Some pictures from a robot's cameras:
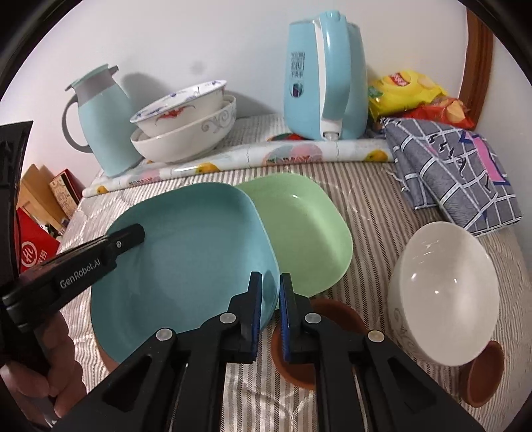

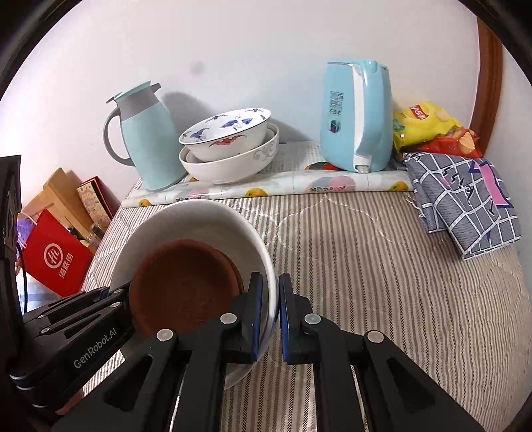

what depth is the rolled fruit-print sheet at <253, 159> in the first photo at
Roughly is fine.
Somewhere near 27 cm.
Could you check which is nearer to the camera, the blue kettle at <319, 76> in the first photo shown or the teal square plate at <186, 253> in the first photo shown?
The teal square plate is the nearer one.
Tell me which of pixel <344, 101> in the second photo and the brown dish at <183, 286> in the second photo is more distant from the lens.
Pixel <344, 101> in the second photo lies farther out.
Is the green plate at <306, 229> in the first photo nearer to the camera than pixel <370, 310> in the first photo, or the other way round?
Pixel <370, 310> in the first photo is closest.
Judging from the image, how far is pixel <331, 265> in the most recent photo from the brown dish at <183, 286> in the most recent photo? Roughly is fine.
Straight line: 19 cm.
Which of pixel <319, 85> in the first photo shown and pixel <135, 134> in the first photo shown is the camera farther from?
pixel <135, 134> in the first photo shown
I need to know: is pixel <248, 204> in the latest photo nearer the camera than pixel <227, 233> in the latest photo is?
no
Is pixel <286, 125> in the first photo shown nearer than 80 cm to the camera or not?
yes
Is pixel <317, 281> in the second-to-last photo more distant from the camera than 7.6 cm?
yes
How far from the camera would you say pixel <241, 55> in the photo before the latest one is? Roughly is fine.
Depth: 29 cm.
